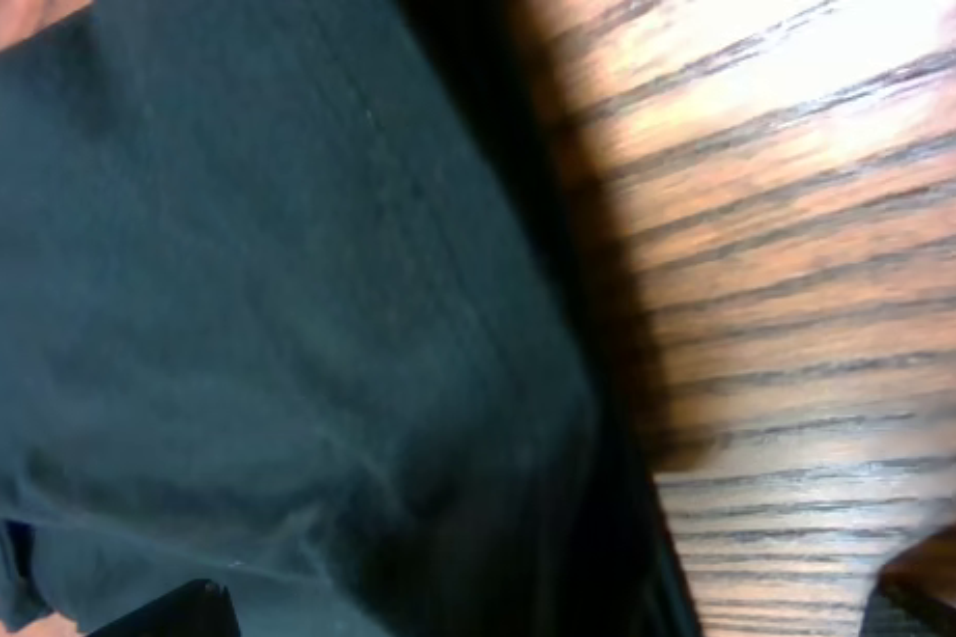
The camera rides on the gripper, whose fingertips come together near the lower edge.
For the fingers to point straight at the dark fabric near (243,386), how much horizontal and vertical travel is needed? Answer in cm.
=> 7.2 left; 0.2 up
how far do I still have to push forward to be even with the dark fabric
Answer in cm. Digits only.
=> 7.0
